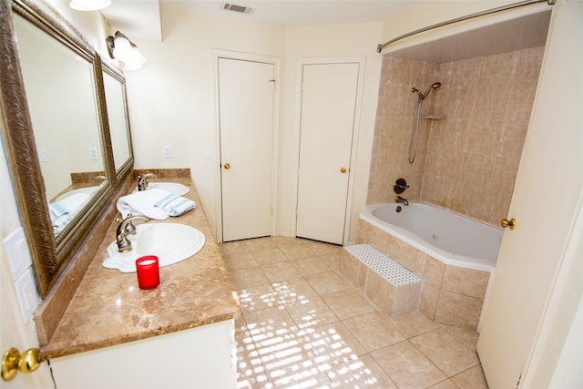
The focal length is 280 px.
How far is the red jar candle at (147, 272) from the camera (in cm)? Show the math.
Opposite edges: (147, 255), (147, 289)
Actual size ≈ 12.4 cm
Size in pixels = 289 - 255 = 34 px
Distance = focal length * actual size / size in pixels = 280 * 12.4 / 34 = 102.1 cm
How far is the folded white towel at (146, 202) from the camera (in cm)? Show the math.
Opposite edges: (116, 208), (163, 210)
Actual size ≈ 28.7 cm
Size in pixels = sqrt((163 - 116)^2 + (210 - 208)^2) = 47 px
Distance = focal length * actual size / size in pixels = 280 * 28.7 / 47 = 171.0 cm
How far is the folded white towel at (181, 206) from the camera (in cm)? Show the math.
Opposite edges: (167, 214), (193, 200)
Actual size ≈ 18.9 cm
Size in pixels = sqrt((193 - 167)^2 + (214 - 200)^2) = 30 px
Distance = focal length * actual size / size in pixels = 280 * 18.9 / 30 = 176.4 cm
